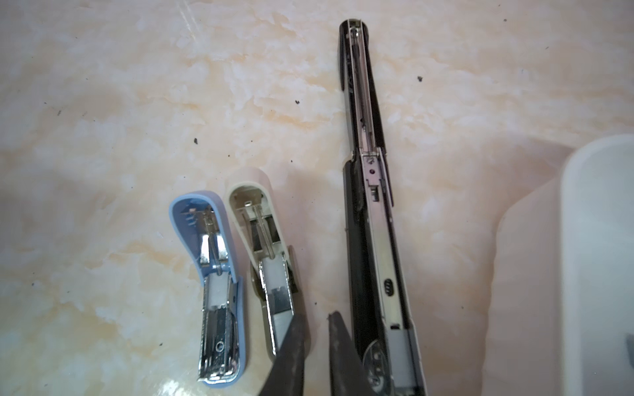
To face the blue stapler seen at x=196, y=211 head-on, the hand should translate 6.2cm to the left and 2.7cm up.
